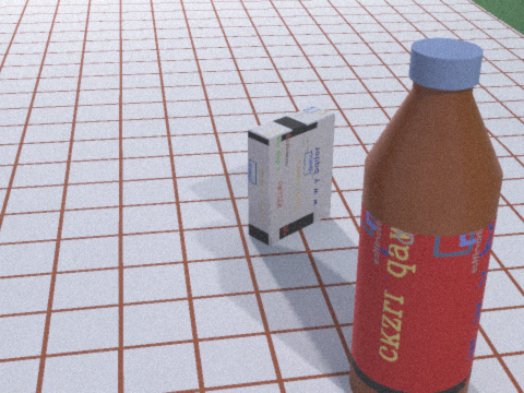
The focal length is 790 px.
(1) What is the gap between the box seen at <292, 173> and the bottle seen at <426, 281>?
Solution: 12cm
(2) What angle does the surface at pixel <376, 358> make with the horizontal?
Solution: 90 deg
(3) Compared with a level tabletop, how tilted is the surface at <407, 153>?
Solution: 63 deg
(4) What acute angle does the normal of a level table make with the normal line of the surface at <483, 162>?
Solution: 63 deg
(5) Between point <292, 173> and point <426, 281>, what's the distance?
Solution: 19cm
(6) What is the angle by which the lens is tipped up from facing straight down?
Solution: 62 deg
